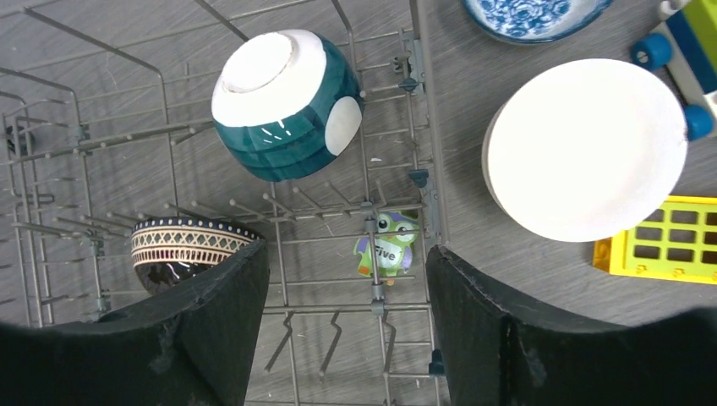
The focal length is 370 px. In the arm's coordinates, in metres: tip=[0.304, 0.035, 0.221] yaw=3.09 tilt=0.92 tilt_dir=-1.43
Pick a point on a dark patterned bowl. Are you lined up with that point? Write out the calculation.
Dark patterned bowl: pixel (190, 249)
Going straight down, the gripper lands at: (401, 231)
Offset right in the picture ≈ -0.147 m
Offset up in the picture ≈ -0.011 m
Picture right, in the arm's axes = (cos(yaw), sin(yaw)) = (cos(3.09), sin(3.09)) = (-0.999, 0.052)
Picture up, in the arm's axes = (-sin(yaw), cos(yaw)) = (-0.052, -0.999)
Move = offset right * picture right + offset up * picture up = -0.147 * (-0.999, 0.052) + (-0.011) * (-0.052, -0.999) = (0.147, 0.003) m
New position = tip + move = (0.304, 0.035) + (0.147, 0.003) = (0.451, 0.038) m
Length of the move = sqrt(0.147^2 + 0.003^2) = 0.147 m
Lined up (within 0.02 m)? 0.147 >= 0.02, so no
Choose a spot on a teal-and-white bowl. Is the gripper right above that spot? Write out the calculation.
Teal-and-white bowl: pixel (282, 101)
Going straight down, the gripper lands at: (401, 231)
Offset right in the picture ≈ -0.060 m
Offset up in the picture ≈ 0.086 m
Picture right, in the arm's axes = (cos(yaw), sin(yaw)) = (cos(3.09), sin(3.09)) = (-0.999, 0.052)
Picture up, in the arm's axes = (-sin(yaw), cos(yaw)) = (-0.052, -0.999)
Move = offset right * picture right + offset up * picture up = -0.060 * (-0.999, 0.052) + 0.086 * (-0.052, -0.999) = (0.055, -0.089) m
New position = tip + move = (0.304, 0.035) + (0.055, -0.089) = (0.359, -0.054) m
Length of the move = sqrt(0.055^2 + (-0.089)^2) = 0.105 m
Lined up (within 0.02 m)? 0.105 >= 0.02, so no
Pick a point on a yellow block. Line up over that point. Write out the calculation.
Yellow block: pixel (663, 238)
Going straight down, the gripper lands at: (401, 231)
Offset right in the picture ≈ 0.200 m
Offset up in the picture ≈ -0.004 m
Picture right, in the arm's axes = (cos(yaw), sin(yaw)) = (cos(3.09), sin(3.09)) = (-0.999, 0.052)
Picture up, in the arm's axes = (-sin(yaw), cos(yaw)) = (-0.052, -0.999)
Move = offset right * picture right + offset up * picture up = 0.200 * (-0.999, 0.052) + (-0.004) * (-0.052, -0.999) = (-0.200, 0.014) m
New position = tip + move = (0.304, 0.035) + (-0.200, 0.014) = (0.104, 0.049) m
Length of the move = sqrt((-0.200)^2 + 0.014^2) = 0.200 m
Already lined up (within 0.02 m)? 0.200 >= 0.02, so no
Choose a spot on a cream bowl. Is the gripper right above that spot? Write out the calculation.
Cream bowl: pixel (588, 148)
Going straight down, the gripper lands at: (401, 231)
Offset right in the picture ≈ 0.128 m
Offset up in the picture ≈ 0.057 m
Picture right, in the arm's axes = (cos(yaw), sin(yaw)) = (cos(3.09), sin(3.09)) = (-0.999, 0.052)
Picture up, in the arm's axes = (-sin(yaw), cos(yaw)) = (-0.052, -0.999)
Move = offset right * picture right + offset up * picture up = 0.128 * (-0.999, 0.052) + 0.057 * (-0.052, -0.999) = (-0.131, -0.050) m
New position = tip + move = (0.304, 0.035) + (-0.131, -0.050) = (0.173, -0.015) m
Length of the move = sqrt((-0.131)^2 + (-0.050)^2) = 0.140 m
Lined up (within 0.02 m)? 0.140 >= 0.02, so no
